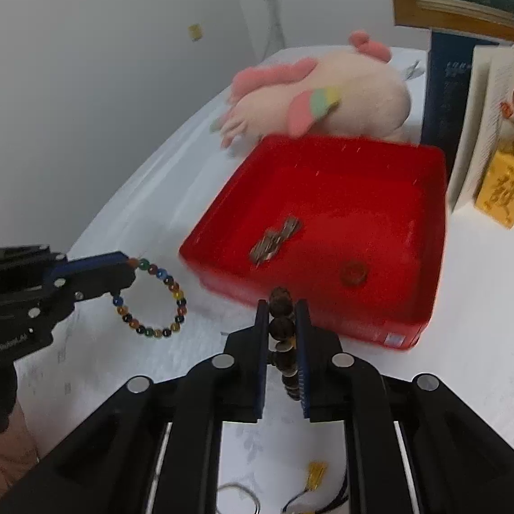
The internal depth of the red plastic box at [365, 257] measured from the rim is 6 cm.
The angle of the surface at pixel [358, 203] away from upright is 90°.
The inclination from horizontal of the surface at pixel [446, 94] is 87°.
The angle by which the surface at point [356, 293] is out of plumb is 88°.
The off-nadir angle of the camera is 39°.
